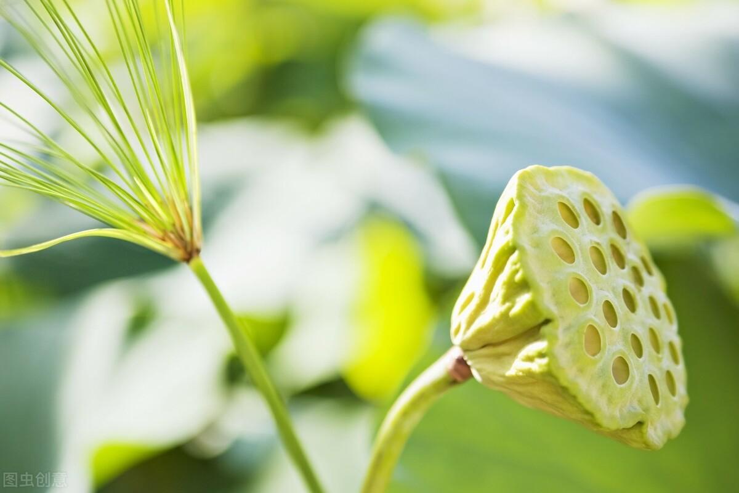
- depth at the lotus seed pod (mm): 343
- measured distance the lotus seed pod at pixel column 573, row 312 to the spot at pixel column 614, row 411 (mm): 34
- depth at the spot at pixel column 612, row 212 (mm): 379
- depth reading for the spot at pixel column 517, row 275 (mm): 342
- depth to the spot at pixel column 547, row 254 (mm): 345
- depth reading for the spot at pixel column 614, row 411 (mm): 346
